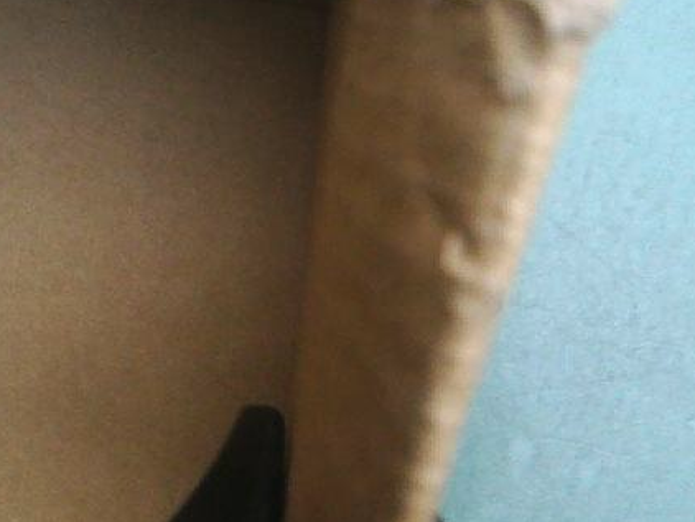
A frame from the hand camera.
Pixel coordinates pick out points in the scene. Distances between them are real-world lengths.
How far is it from the spot at pixel (121,51) over to the spot at pixel (613,463)?
195 mm
Please verify whether the lens is less than 60 mm from the spot at pixel (7,56). Reply YES or NO.
NO
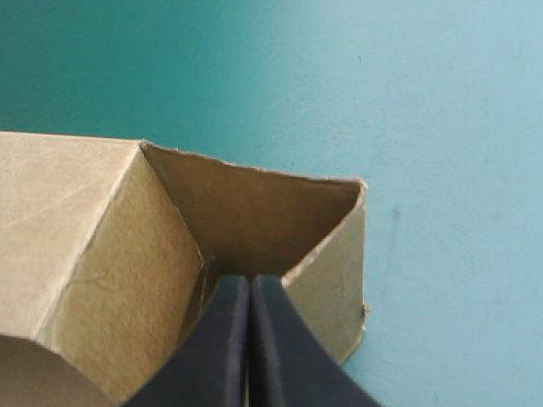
How far is it from the spot at pixel (387,167) over to the spot at pixel (534,153)?
104 mm
Please verify whether the lens is less than 800 mm from the spot at pixel (372,112). Reply YES or NO.
YES
